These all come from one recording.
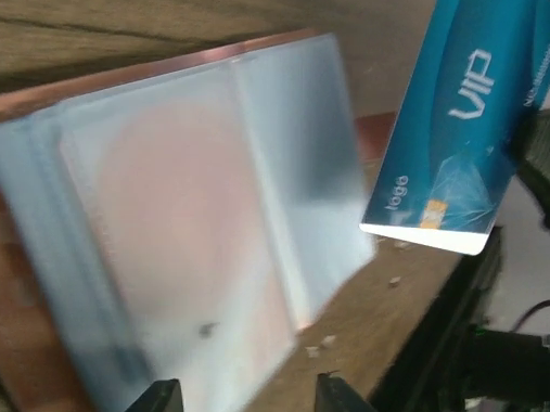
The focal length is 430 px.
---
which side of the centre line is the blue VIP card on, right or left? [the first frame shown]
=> right
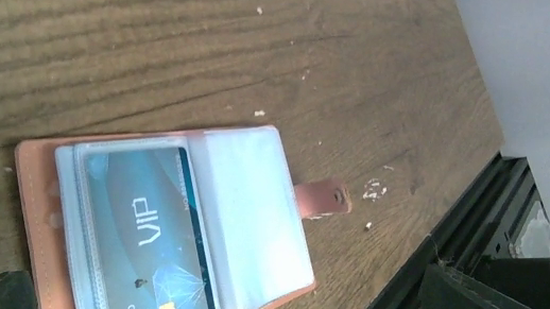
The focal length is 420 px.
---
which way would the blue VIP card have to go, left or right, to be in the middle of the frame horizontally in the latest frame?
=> right
